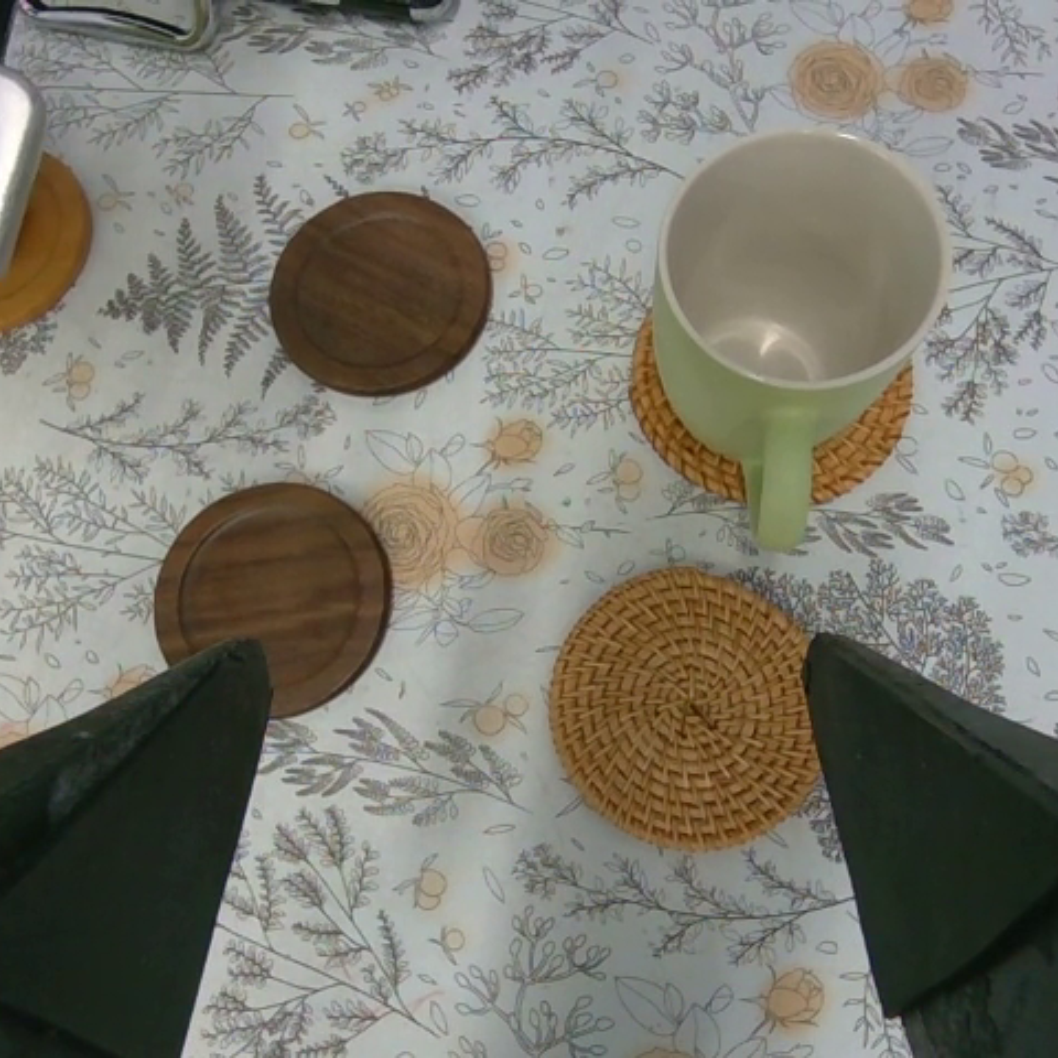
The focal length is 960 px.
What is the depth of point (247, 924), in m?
0.34
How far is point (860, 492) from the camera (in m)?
0.36
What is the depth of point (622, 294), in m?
0.39
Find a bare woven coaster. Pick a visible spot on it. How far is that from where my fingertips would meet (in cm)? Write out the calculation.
Where the fingertips would meet: at (535, 657), depth ≈ 14.9 cm
Bare woven coaster: at (677, 682), depth ≈ 34.1 cm
Forward = object depth - fingertip depth = 34.1 - 14.9 = 19.2 cm
Right of the fingertips ≈ 5.0 cm
Down from the fingertips ≈ 3.2 cm
Straight-line distance = sqrt(forward^2 + right^2 + down^2) = sqrt(19.2^2 + 5.0^2 + 3.2^2) = 20.1 cm
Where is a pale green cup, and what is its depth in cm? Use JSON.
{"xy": [807, 263], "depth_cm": 31.9}
